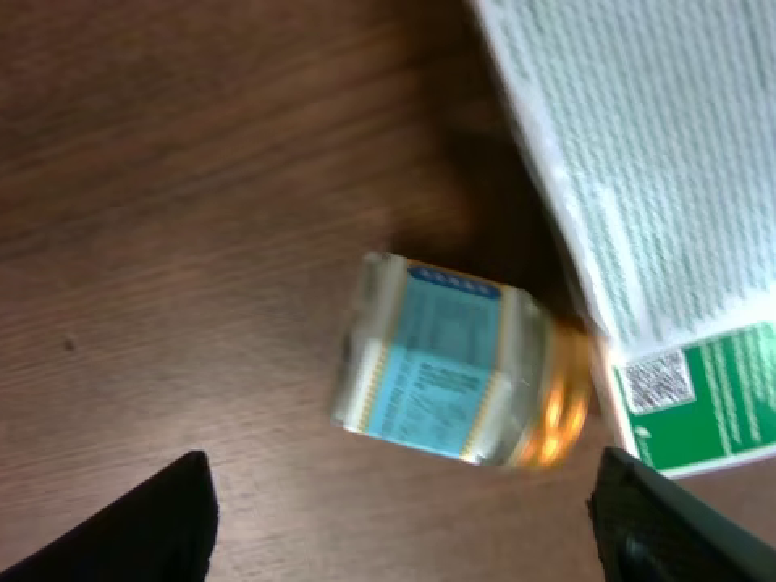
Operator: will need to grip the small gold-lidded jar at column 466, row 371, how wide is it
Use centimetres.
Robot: The small gold-lidded jar at column 466, row 371: about 3.7 centimetres.
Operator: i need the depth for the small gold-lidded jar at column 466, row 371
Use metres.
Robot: 0.103 metres from the camera.
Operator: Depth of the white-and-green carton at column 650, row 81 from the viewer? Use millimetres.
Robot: The depth is 93 millimetres.
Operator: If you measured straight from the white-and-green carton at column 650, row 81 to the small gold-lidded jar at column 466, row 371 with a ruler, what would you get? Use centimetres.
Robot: About 6.3 centimetres.
